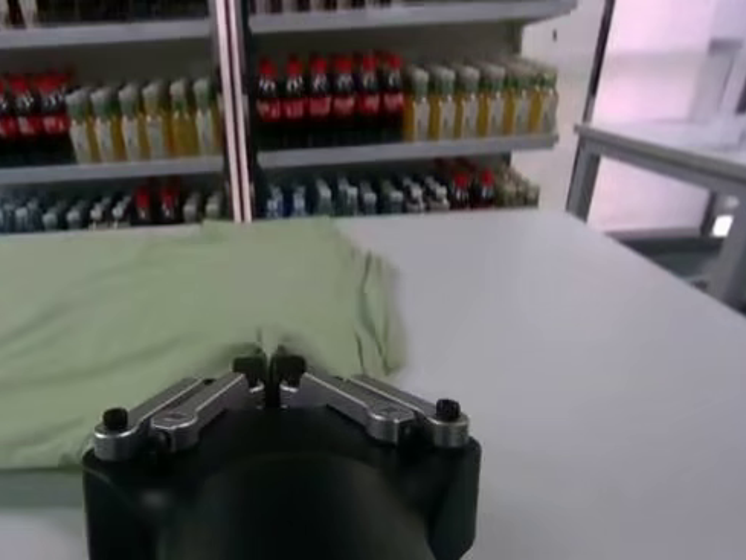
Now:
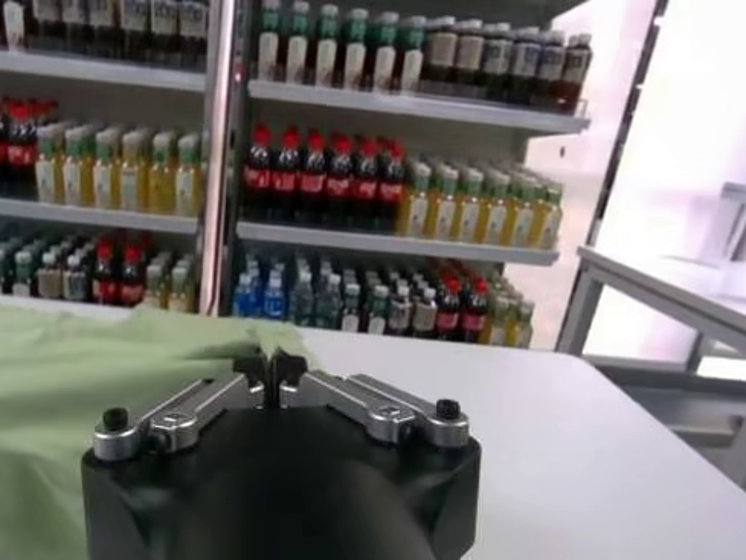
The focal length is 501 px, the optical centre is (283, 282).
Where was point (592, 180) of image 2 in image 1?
[584, 58]
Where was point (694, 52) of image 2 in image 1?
out of view
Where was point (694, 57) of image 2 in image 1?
out of view
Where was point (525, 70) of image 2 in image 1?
out of view
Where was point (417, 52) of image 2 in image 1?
out of view
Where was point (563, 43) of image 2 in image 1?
out of view
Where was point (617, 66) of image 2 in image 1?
out of view
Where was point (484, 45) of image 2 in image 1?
out of view
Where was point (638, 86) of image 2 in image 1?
out of view
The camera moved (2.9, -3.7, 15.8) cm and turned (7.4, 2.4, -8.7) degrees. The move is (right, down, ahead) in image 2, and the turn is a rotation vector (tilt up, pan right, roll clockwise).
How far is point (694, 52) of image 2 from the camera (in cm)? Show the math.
Same point in image 1: out of view, so can't triangulate
Depth by eye ~ 175.0 cm
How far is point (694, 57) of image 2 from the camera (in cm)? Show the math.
Same point in image 1: out of view, so can't triangulate
Depth by eye ~ 175.4 cm
